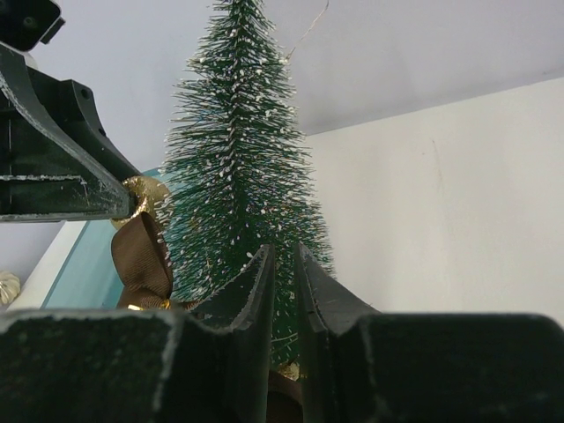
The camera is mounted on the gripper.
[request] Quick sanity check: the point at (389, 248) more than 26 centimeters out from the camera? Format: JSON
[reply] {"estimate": true}
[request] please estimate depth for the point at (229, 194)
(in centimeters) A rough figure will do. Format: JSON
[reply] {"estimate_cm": 18}
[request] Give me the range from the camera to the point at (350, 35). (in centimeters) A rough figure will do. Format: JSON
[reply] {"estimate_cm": 56}
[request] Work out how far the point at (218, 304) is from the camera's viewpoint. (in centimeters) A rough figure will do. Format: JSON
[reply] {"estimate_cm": 8}
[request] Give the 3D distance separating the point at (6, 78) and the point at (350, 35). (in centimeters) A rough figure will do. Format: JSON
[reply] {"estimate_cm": 51}
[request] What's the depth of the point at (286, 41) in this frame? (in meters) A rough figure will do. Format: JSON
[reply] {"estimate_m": 0.59}
